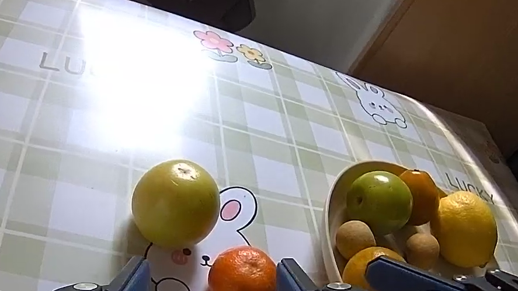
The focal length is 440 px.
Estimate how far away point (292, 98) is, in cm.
39.0
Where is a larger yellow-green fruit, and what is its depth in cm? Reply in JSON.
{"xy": [176, 197], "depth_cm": 20.7}
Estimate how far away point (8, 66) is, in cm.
27.1
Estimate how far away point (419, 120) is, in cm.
48.8
